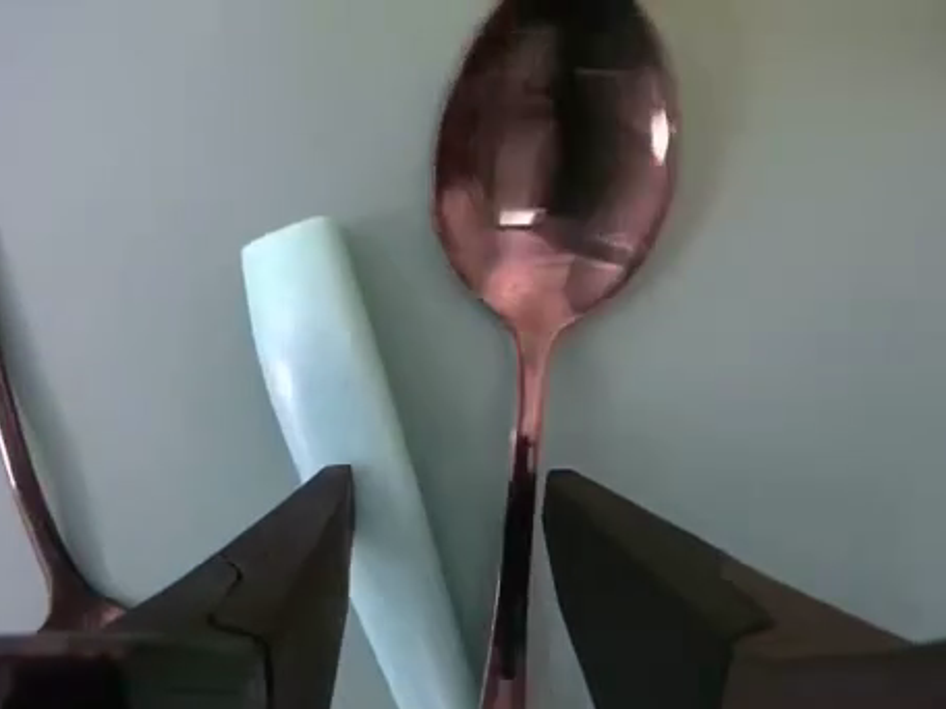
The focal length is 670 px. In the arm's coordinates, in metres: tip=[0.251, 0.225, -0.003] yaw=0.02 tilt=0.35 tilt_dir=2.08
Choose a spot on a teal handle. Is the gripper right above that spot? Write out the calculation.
Teal handle: pixel (341, 394)
Spot straight below the gripper: (456, 482)
Gap right in the picture ≈ -0.018 m
Gap up in the picture ≈ 0.016 m
Picture right, in the arm's axes = (cos(yaw), sin(yaw)) = (cos(0.02), sin(0.02)) = (1.000, 0.020)
Picture up, in the arm's axes = (-sin(yaw), cos(yaw)) = (-0.020, 1.000)
Move = gap right × picture right + gap up × picture up = -0.018 × (1.000, 0.020) + 0.016 × (-0.020, 1.000) = (-0.018, 0.016) m
Target = tip + move = (0.251, 0.225) + (-0.018, 0.016) = (0.233, 0.241) m
Length of the move = √((-0.018)² + 0.016²) = 0.024 m
Lined up (within 0.02 m)? 0.024 ≥ 0.02, so no
